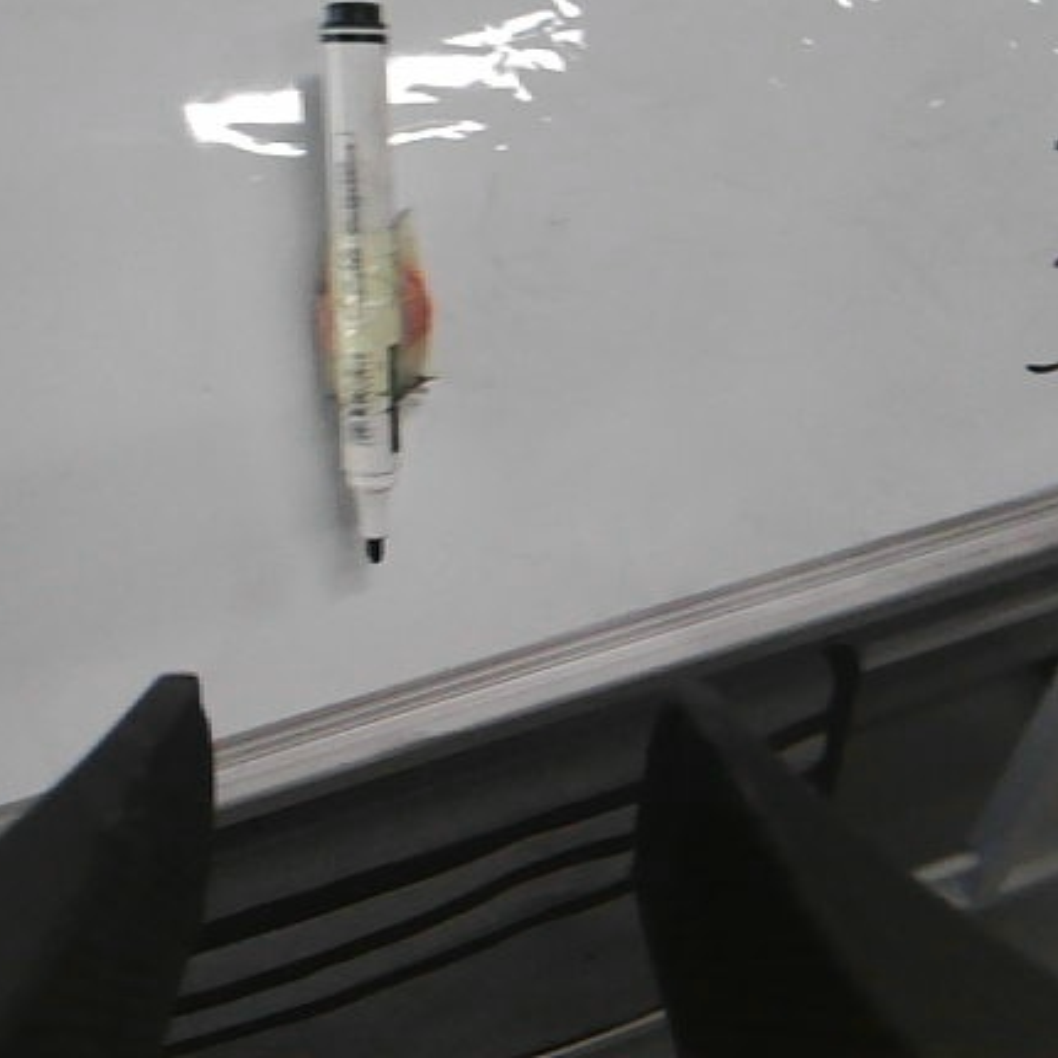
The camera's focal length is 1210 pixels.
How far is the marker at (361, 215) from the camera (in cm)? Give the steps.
Physical size: about 13.7 cm
Edges: (352, 2), (376, 563)
Apparent size = sqrt((376 - 352)^2 + (563 - 2)^2) = 562 px
Distance = focal length * physical size / apparent size = 1210 * 13.7 / 562 = 29.5 cm
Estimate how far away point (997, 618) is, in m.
0.49
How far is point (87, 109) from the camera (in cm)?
28.8
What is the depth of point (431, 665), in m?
0.34
